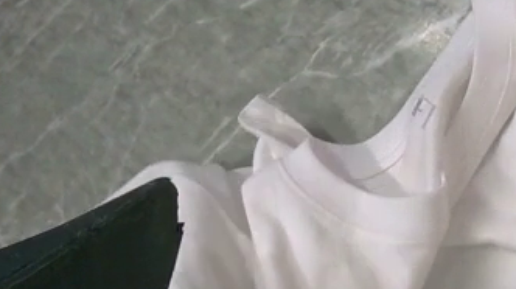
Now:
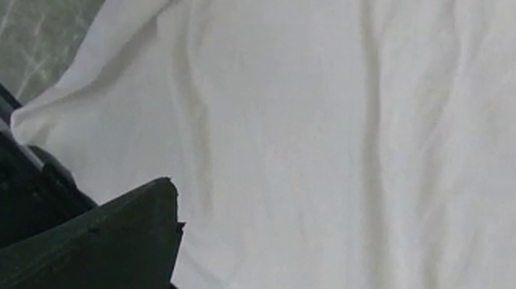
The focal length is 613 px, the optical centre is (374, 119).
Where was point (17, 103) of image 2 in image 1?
out of view
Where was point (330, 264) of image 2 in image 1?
out of view
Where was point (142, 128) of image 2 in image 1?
out of view
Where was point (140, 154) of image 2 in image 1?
out of view
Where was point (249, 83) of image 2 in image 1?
out of view
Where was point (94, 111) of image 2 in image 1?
out of view
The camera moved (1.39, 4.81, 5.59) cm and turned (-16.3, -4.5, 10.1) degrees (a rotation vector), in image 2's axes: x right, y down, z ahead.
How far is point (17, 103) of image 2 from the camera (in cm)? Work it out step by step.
Same point in image 1: out of view, so can't triangulate
Depth ≈ 59.0 cm
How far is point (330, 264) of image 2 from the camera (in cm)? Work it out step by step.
Same point in image 1: out of view, so can't triangulate
Depth ≈ 38.7 cm
